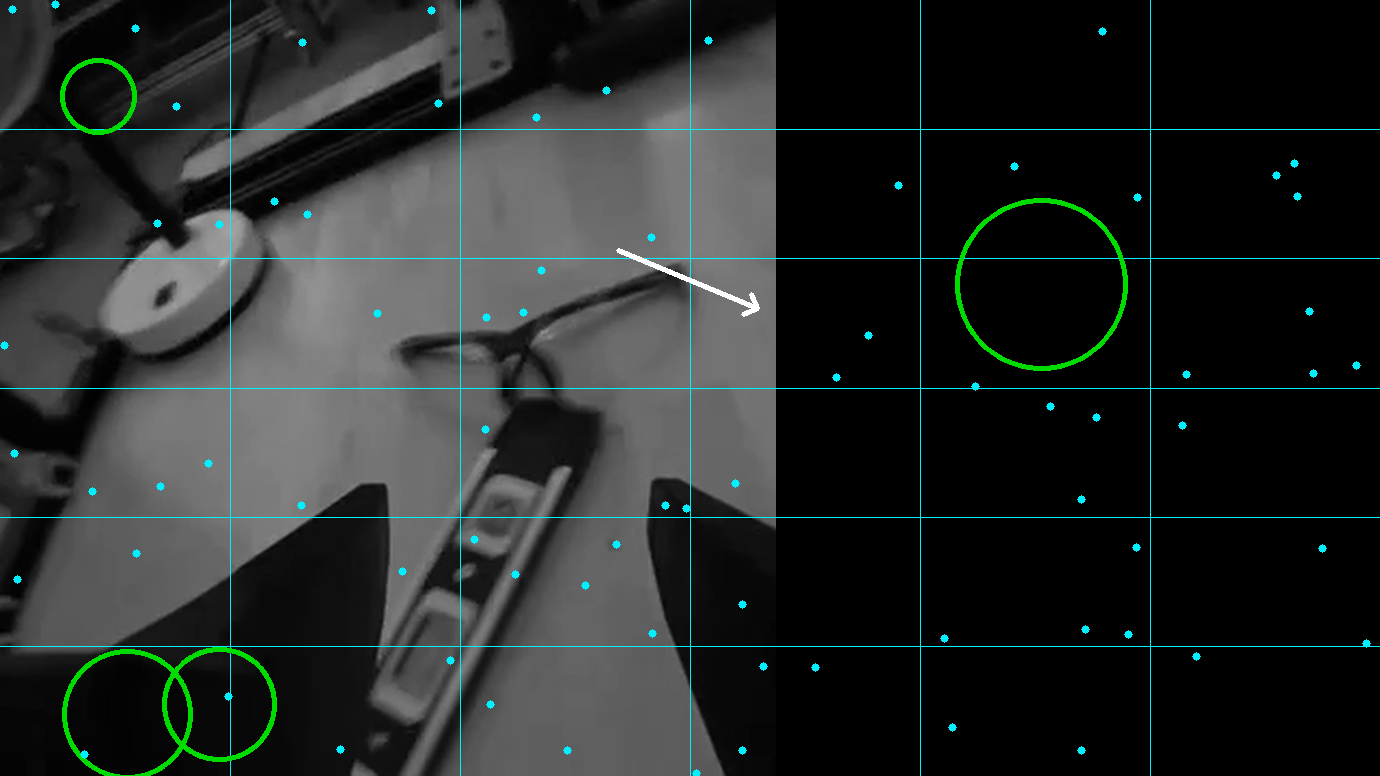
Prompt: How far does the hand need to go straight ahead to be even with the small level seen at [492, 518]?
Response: That'd be 14.3 cm.

